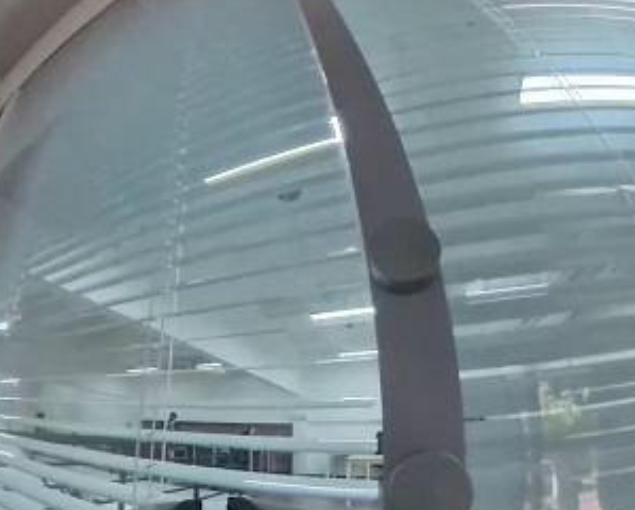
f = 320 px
Prompt: Answer this for the image: the spot at [338, 64] closer to the camera than the spot at [406, 345]? (yes/no)
Response: no

Prompt: What distance separates the spot at [447, 423] from the camera (centimetres)? No need to be exact. Tell me briefly.
Response: Its depth is about 13 cm.

Prompt: the depth at the spot at [387, 372] (centimetres)? No need to be exact. Tell me briefly.
Response: 14 cm from the camera.

Prompt: does the spot at [449, 394] sit closer to the lens than the spot at [387, 262] does
(yes/no)
Response: yes

